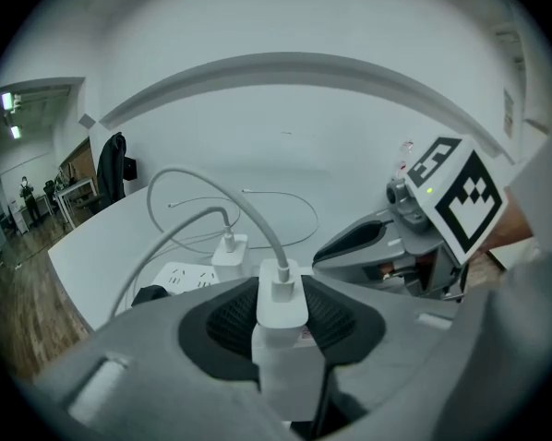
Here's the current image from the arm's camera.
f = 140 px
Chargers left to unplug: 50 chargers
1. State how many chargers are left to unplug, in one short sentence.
There are 50 chargers left to unplug.
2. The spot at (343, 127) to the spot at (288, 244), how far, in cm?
98.8 centimetres.
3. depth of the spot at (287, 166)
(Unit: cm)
101.0 centimetres.
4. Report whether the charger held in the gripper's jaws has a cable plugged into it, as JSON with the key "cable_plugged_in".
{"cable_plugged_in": true}
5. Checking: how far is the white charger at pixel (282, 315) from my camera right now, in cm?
8.3 centimetres.
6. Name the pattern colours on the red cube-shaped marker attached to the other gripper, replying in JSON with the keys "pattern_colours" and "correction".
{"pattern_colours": ["black", "white"], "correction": "The marker is not red; it is white with black patterns."}
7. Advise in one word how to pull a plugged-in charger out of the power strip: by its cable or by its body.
Body
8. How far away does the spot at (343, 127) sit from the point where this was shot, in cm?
79.9 centimetres.
